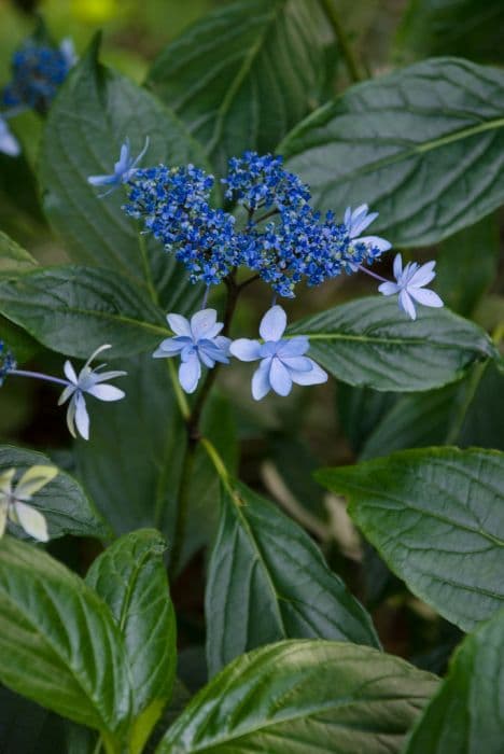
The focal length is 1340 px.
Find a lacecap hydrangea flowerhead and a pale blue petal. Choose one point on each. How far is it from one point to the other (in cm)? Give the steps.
Lacecap hydrangea flowerhead: at (253, 247), depth ≈ 36.4 cm
Pale blue petal: at (82, 416), depth ≈ 36.5 cm
Gap across the image ≈ 6.5 cm
Depth gap = 36.5 − 36.4 = 0.1 cm
Total distance = √(gap across the image² + depth gap²) = √(6.5² + 0.1²) = 6.5 cm
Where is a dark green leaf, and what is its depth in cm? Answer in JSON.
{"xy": [96, 153], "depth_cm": 45.6}
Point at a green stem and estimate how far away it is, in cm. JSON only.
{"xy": [196, 436], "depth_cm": 44.5}
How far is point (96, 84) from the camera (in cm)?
45.7
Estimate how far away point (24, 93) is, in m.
0.56
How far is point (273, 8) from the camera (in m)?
0.54
